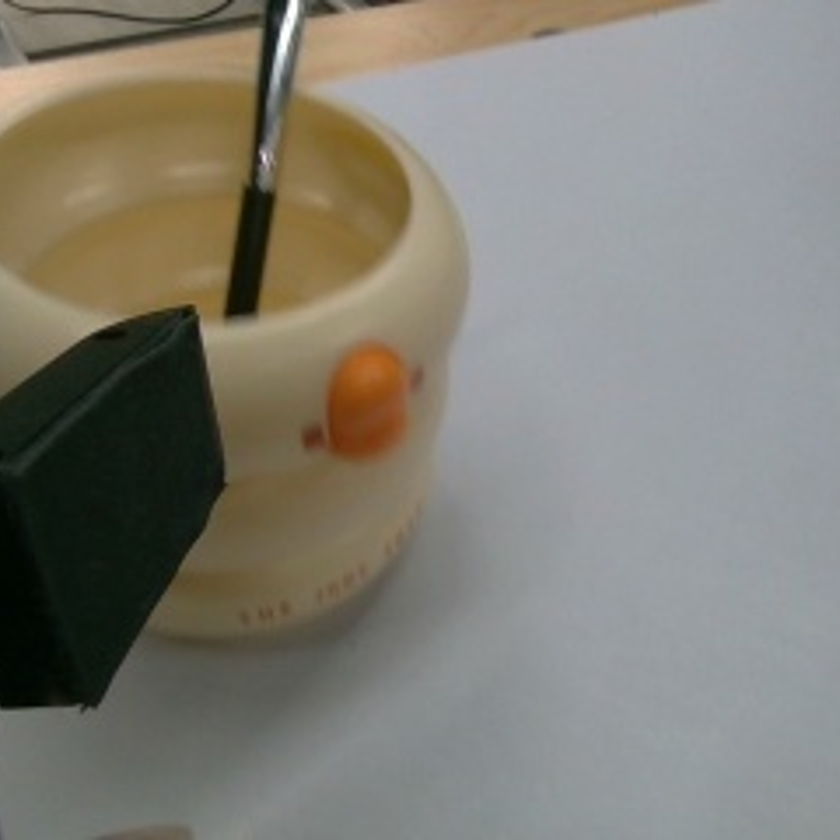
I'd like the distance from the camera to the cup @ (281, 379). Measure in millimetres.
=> About 121 millimetres.
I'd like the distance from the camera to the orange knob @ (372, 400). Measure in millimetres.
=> About 127 millimetres.
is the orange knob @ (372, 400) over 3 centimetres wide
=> No.
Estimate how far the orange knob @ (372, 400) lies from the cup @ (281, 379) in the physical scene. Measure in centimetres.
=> About 1.5 centimetres.
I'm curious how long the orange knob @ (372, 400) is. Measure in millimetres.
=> About 20 millimetres.
